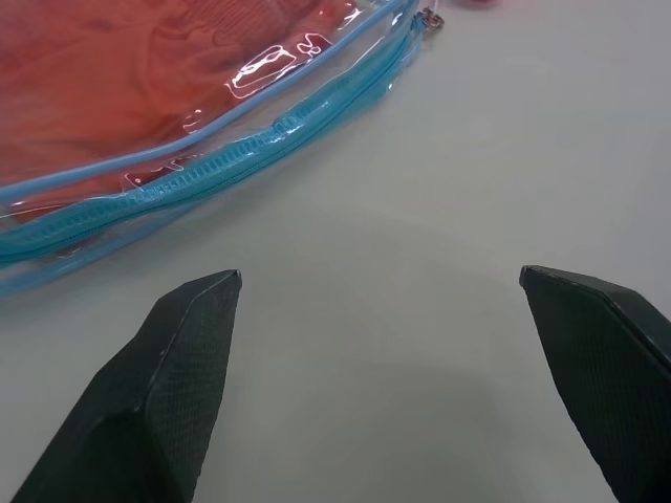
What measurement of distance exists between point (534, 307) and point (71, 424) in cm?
9.0

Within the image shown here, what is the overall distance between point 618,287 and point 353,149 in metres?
0.101

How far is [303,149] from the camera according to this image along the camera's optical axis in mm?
152

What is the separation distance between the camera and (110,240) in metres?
0.125

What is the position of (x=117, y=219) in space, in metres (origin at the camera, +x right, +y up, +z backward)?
(-0.062, 0.010, -0.117)

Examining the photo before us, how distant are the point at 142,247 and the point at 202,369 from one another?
0.069 meters

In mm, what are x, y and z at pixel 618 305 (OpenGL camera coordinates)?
(47, -9, -68)

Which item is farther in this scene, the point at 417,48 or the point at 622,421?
the point at 417,48

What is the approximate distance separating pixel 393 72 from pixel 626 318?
0.447 feet

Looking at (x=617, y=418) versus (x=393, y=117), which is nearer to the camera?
(x=617, y=418)

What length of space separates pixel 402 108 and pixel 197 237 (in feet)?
0.310

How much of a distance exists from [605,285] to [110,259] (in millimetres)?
127

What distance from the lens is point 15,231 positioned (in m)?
0.113

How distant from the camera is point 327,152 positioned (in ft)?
0.498

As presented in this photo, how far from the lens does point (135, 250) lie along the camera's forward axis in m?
0.126

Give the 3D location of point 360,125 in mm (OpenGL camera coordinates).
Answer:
(10, 49, -158)

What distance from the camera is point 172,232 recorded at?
13.0 centimetres

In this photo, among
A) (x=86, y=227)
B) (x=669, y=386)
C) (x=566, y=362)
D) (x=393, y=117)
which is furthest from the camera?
(x=393, y=117)

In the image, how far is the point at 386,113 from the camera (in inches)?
6.43

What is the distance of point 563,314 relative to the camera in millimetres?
82

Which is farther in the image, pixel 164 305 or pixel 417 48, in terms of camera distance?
pixel 417 48

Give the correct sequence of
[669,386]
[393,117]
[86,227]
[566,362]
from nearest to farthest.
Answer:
1. [669,386]
2. [566,362]
3. [86,227]
4. [393,117]

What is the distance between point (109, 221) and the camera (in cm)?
11.7
